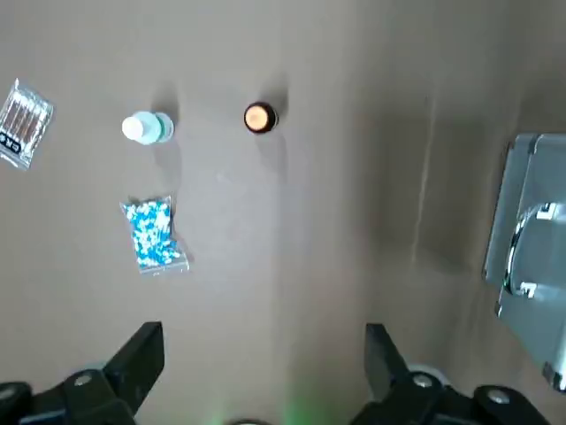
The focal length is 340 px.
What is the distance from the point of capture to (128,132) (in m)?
0.461

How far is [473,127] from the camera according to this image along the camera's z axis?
0.532m

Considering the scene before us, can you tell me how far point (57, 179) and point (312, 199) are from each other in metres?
0.439

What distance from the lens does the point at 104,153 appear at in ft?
1.867

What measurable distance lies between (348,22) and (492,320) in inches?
22.08

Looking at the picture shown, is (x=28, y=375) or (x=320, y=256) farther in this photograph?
(x=28, y=375)

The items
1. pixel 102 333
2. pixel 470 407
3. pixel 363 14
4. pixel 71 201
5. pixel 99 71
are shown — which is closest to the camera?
pixel 470 407

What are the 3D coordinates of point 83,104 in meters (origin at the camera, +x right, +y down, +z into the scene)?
(-0.325, -0.182, 0.550)

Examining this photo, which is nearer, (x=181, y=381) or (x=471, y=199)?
(x=471, y=199)

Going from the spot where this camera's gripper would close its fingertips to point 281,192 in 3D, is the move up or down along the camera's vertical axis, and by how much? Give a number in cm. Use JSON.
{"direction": "up", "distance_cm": 9.2}

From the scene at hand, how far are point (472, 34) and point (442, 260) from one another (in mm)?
355

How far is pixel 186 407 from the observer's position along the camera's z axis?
2.281 ft

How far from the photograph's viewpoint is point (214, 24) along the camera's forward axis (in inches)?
20.11

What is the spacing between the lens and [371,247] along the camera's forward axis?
0.590m

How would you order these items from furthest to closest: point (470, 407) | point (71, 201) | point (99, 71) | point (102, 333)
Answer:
point (102, 333), point (71, 201), point (99, 71), point (470, 407)

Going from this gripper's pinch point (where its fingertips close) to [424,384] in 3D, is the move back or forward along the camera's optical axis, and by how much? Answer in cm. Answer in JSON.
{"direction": "back", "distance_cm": 6.2}

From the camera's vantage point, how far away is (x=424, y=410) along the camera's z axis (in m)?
0.083

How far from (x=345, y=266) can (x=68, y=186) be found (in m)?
0.499

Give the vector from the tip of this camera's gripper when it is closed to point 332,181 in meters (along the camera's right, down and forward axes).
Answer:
(0.088, -0.110, 0.408)

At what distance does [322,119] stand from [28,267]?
23.41 inches

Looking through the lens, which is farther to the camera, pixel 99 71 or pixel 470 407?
pixel 99 71

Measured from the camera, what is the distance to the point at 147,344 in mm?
126

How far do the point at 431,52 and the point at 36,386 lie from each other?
0.956 meters

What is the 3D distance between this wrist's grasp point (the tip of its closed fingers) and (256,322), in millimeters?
505

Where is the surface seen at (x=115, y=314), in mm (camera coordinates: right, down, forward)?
(-321, 185, 647)

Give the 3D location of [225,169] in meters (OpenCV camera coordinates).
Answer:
(-0.097, -0.079, 0.567)

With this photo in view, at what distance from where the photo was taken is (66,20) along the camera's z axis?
518mm
